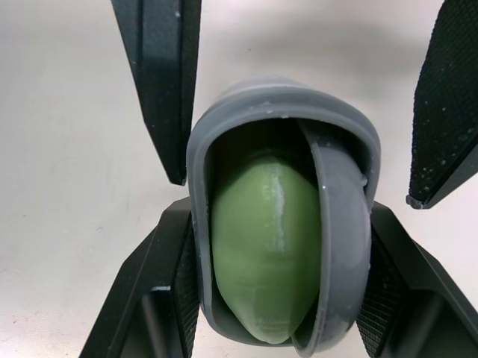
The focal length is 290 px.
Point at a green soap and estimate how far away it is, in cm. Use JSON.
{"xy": [266, 208], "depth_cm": 5.5}
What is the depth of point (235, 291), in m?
0.060
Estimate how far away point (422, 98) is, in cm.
6.9
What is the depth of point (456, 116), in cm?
6.4
